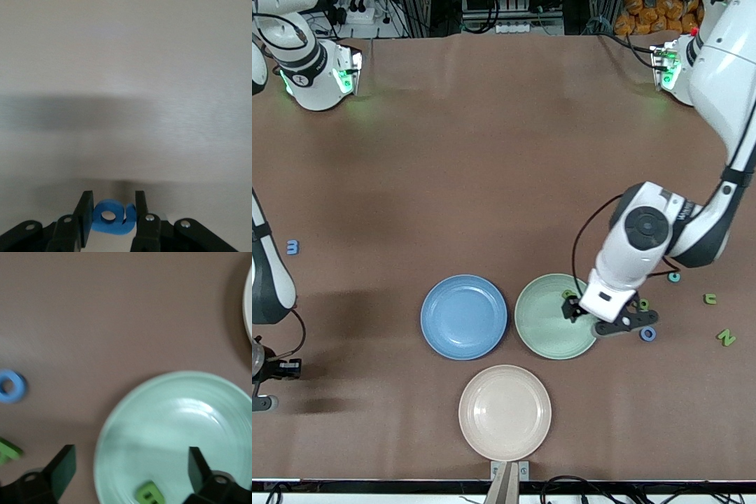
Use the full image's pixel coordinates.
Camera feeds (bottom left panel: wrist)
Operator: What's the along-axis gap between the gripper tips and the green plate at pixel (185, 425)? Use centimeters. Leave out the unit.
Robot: 6.7
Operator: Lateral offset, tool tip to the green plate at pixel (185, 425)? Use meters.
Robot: 0.056 to the right
